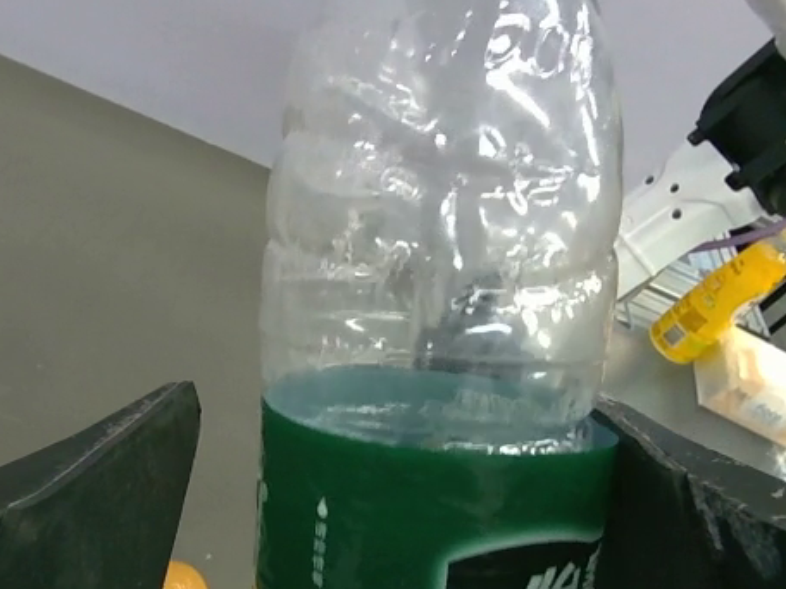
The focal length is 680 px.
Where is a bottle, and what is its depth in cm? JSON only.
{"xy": [704, 314], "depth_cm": 81.8}
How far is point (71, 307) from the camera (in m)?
0.566
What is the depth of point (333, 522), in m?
0.093
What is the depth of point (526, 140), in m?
0.091
